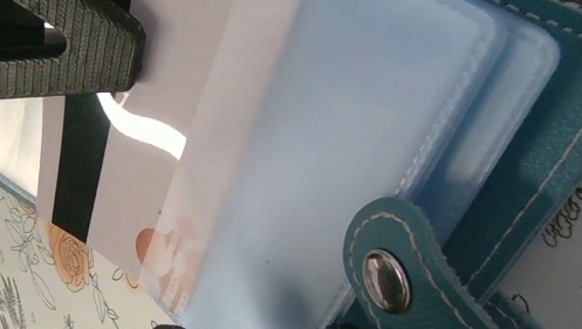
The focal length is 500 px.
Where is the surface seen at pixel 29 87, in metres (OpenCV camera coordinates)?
(-0.057, -0.017, 0.105)

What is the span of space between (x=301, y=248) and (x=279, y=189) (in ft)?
0.040

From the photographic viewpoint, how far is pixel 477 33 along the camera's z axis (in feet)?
0.235

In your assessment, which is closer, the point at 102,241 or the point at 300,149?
the point at 300,149

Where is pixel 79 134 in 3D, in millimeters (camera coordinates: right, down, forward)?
(-53, -8, 121)

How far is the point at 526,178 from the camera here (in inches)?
3.02

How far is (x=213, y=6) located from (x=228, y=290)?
0.059 metres

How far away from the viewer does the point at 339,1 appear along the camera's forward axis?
85 millimetres

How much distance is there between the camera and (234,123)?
10.2 centimetres

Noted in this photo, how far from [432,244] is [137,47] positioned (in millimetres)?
71

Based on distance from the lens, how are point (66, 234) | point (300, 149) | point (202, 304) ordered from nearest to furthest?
1. point (300, 149)
2. point (202, 304)
3. point (66, 234)

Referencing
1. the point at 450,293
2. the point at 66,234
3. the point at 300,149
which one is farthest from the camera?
the point at 66,234

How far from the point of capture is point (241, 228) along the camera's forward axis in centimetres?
10.4

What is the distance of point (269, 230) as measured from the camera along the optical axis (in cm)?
9.9

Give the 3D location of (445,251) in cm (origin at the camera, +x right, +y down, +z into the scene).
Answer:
(2.5, 1.4, 8.4)

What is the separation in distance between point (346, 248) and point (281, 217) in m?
0.019

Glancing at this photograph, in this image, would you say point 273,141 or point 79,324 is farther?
point 79,324

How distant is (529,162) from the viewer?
0.250ft

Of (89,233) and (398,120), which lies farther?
(89,233)

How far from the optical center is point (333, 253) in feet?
0.296

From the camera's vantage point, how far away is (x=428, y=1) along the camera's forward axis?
75mm

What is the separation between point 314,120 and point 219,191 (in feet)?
0.095
